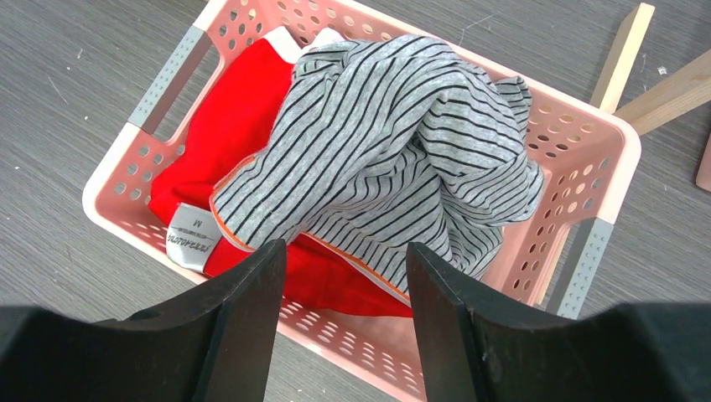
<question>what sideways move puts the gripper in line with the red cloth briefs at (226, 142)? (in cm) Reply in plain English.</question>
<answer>With respect to the gripper tips, the lateral displacement of the red cloth briefs at (226, 142) is 7.9 centimeters to the left.</answer>
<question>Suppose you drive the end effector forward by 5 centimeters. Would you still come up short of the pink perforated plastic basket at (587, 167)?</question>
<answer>Yes</answer>
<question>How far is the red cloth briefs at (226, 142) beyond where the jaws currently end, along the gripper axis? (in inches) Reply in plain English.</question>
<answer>In the pointing direction, the distance still to close between the jaws and the red cloth briefs at (226, 142) is 4.1 inches.</answer>
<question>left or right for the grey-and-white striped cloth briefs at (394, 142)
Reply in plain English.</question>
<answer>In the photo, the grey-and-white striped cloth briefs at (394, 142) is found to the right of the gripper.</answer>
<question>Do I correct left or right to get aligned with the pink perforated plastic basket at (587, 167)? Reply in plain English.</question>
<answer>The pink perforated plastic basket at (587, 167) lies to the gripper's right.</answer>
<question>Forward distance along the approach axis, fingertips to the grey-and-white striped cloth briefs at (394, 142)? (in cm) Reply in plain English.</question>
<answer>Looking down the gripper's axis, the fingertips are behind the grey-and-white striped cloth briefs at (394, 142) by 4.3 centimeters.</answer>
